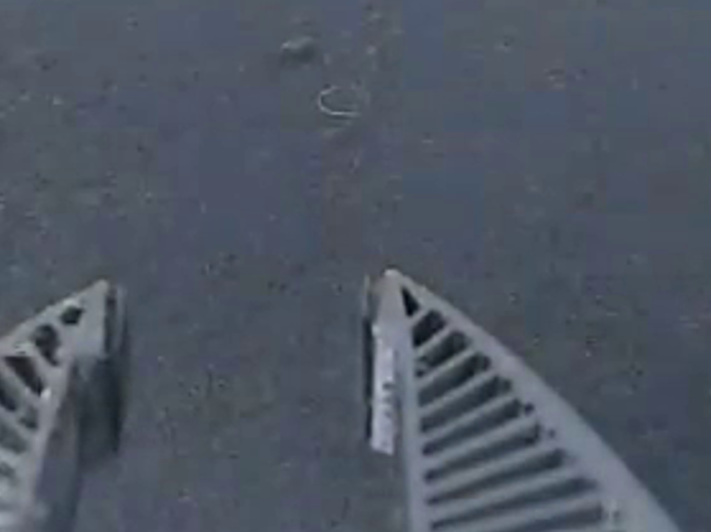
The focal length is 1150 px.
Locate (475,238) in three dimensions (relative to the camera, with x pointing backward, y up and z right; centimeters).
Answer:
(-33.5, 0.8, 3.4)

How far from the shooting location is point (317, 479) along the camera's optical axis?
29.2cm

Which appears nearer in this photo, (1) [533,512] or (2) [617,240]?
(1) [533,512]

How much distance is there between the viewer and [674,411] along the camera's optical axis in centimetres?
30.7

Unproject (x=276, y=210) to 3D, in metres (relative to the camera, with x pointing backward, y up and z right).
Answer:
(-0.338, 0.016, -0.023)

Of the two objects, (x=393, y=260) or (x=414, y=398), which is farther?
(x=393, y=260)

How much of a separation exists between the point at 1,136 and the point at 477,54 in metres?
0.155

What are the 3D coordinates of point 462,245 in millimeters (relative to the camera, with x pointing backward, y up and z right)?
(-333, 6, 30)

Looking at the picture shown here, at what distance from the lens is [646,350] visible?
31.6cm

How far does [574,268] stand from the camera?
33.0 centimetres

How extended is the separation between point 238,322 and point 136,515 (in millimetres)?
58

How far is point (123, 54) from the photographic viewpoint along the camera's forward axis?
0.371 m

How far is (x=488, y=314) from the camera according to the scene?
1.049ft

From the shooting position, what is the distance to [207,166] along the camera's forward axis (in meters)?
0.346

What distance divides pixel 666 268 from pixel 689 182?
3.3 cm

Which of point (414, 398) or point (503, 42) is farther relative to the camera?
point (503, 42)

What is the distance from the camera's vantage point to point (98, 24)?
379mm

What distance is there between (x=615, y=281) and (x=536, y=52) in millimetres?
89

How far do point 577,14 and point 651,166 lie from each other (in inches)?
2.62

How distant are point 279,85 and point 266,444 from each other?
0.123 m

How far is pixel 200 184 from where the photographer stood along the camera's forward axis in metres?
0.342
